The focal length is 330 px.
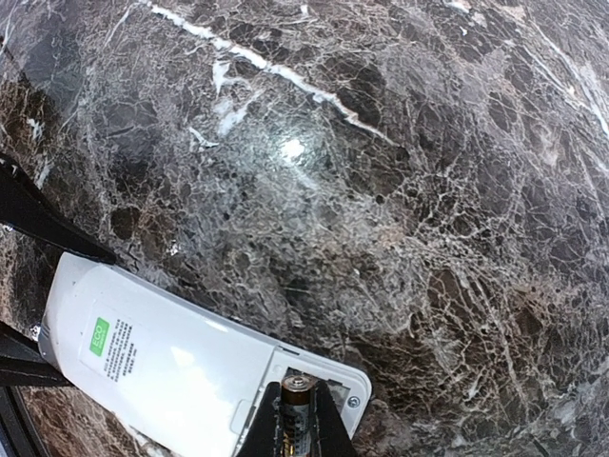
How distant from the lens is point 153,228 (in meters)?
0.132

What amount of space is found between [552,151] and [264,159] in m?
0.127

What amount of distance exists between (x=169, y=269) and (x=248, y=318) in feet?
0.128

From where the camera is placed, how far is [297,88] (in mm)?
133

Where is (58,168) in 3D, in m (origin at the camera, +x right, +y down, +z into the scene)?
(-0.135, -0.034, 0.150)

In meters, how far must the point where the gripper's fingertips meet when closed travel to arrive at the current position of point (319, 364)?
0.012

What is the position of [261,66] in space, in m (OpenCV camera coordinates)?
(-0.016, -0.076, 0.139)

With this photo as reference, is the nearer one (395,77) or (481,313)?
(481,313)

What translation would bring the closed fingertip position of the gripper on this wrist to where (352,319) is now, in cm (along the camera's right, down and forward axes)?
(2.0, -2.0, 1.8)

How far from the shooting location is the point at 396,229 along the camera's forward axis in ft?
0.378

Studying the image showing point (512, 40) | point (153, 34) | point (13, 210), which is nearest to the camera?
point (13, 210)

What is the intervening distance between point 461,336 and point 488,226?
0.043m

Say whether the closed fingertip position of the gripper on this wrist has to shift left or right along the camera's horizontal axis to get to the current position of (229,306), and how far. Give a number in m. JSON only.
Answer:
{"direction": "left", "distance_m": 0.025}

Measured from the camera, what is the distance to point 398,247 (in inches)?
4.49

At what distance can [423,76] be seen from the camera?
125mm

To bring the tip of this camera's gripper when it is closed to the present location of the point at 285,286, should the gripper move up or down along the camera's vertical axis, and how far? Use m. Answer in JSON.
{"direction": "up", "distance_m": 0.031}

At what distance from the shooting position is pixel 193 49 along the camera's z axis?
0.148m

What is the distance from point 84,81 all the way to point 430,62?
0.198m

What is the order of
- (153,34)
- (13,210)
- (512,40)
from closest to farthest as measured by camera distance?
(13,210) < (512,40) < (153,34)

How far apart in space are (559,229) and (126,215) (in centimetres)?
18.9

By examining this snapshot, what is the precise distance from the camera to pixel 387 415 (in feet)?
0.338

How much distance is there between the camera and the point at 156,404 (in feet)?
0.319

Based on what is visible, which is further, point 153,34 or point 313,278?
point 153,34

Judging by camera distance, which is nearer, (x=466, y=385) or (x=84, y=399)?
(x=466, y=385)

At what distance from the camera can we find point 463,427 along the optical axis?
0.097 m

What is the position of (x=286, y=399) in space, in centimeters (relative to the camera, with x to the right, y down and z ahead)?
(-0.2, 4.7, 8.3)

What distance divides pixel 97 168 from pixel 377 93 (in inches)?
5.48
